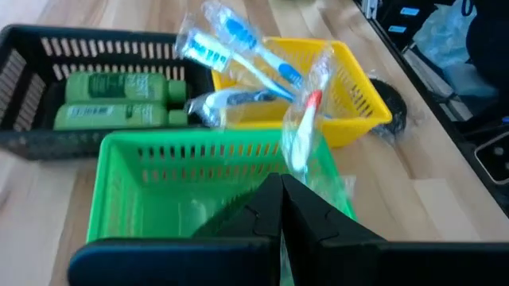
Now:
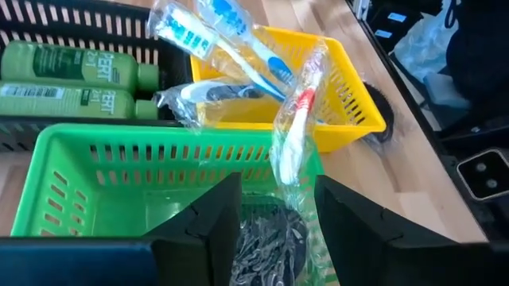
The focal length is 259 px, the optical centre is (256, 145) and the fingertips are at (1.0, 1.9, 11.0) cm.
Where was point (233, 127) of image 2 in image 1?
[251, 127]
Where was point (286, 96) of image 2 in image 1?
[296, 97]
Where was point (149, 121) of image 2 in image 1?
[181, 127]
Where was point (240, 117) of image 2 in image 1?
[257, 117]
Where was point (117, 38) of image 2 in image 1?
[150, 61]
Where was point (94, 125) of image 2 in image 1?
[140, 131]
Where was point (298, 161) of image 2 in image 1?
[306, 152]
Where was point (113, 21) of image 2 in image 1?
[146, 47]
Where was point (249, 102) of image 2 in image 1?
[264, 105]
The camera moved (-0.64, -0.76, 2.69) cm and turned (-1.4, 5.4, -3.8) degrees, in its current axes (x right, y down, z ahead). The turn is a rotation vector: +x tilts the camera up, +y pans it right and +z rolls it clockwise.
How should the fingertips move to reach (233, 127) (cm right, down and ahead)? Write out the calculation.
Match in image 1: (251, 127)
Lens distortion: small
With the camera's turn undone = (251, 127) rotated by (1.4, -5.4, 3.8) degrees = (228, 119)
Disparity in y = 119 − 127 = -8 px, too small to triangulate
Depth by eye ≈ 15.9 cm
Right of the camera = (x − centre x) × depth / focal length = (233 − 256) × 15.9 / 259 = -1.4 cm
Down from the camera = (y − centre y) × depth / focal length = (127 − 145) × 15.9 / 259 = -1.1 cm
From the fingertips = (right, down, depth) − fingertips = (-1.4, -1.1, 15.9) − (1.0, 1.9, 11.0) = (-2.4, -3.0, 4.9) cm
Between the fingers? no
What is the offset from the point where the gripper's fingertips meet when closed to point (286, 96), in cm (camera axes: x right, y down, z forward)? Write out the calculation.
Match in image 1: (296, 97)
Lens distortion: small, but the point shifts too little to triangulate reliably
Depth by eye ≈ 20.2 cm
Right of the camera = (x − centre x) × depth / focal length = (286 − 256) × 20.2 / 259 = 2.3 cm
Down from the camera = (y − centre y) × depth / focal length = (96 − 145) × 20.2 / 259 = -3.8 cm
From the fingertips = (right, down, depth) − fingertips = (2.3, -3.8, 20.2) − (1.0, 1.9, 11.0) = (1.3, -5.7, 9.2) cm
Between the fingers? no
